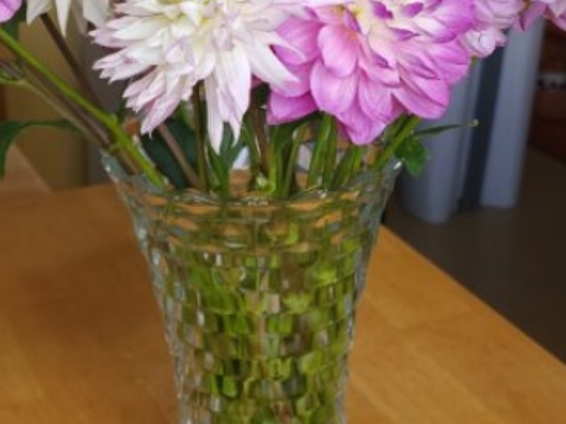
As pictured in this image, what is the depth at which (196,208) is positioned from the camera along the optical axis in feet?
1.96

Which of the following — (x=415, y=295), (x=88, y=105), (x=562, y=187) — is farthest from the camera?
(x=562, y=187)

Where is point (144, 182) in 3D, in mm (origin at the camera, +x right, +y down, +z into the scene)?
(-74, -16, 609)

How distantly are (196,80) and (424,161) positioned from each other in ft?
0.72

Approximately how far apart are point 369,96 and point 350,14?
36mm

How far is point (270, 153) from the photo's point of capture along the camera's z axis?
0.60 metres

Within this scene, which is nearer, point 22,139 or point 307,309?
point 307,309

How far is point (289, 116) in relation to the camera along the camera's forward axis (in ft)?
1.62

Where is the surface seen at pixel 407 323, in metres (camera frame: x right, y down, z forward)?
(0.10, 0.09, 0.98)

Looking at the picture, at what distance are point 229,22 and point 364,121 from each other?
77mm

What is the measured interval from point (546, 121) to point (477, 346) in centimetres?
220

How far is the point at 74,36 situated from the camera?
0.94 metres

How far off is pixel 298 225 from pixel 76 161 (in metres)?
1.70

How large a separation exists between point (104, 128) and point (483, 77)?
6.63 ft

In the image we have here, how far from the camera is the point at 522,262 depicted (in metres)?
2.48

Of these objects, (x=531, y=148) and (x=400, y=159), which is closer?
(x=400, y=159)

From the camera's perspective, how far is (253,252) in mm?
610

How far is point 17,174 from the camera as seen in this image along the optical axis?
1.63 m

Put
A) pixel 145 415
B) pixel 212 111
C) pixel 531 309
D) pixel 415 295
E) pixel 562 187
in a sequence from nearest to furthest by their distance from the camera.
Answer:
pixel 212 111 < pixel 145 415 < pixel 415 295 < pixel 531 309 < pixel 562 187

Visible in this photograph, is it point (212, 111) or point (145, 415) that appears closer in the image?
point (212, 111)

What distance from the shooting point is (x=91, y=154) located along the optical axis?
216 centimetres

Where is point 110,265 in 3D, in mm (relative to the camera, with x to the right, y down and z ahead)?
(-160, 50, 1065)

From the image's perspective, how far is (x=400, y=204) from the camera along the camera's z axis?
2748mm
